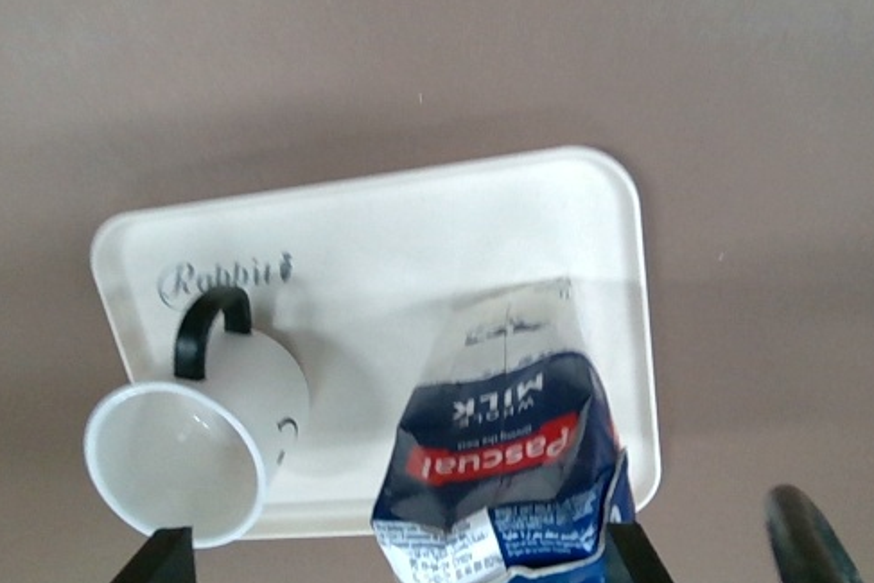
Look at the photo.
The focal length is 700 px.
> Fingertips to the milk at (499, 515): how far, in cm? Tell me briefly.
approx 3 cm
